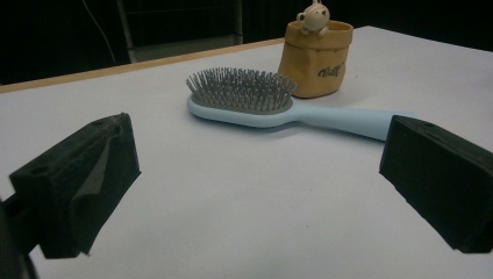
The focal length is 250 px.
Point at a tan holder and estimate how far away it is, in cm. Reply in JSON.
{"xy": [314, 57], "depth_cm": 27.9}
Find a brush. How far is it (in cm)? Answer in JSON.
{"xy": [240, 95], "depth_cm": 24.7}
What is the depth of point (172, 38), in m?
1.614
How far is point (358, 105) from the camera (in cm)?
29.9
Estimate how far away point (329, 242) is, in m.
0.153
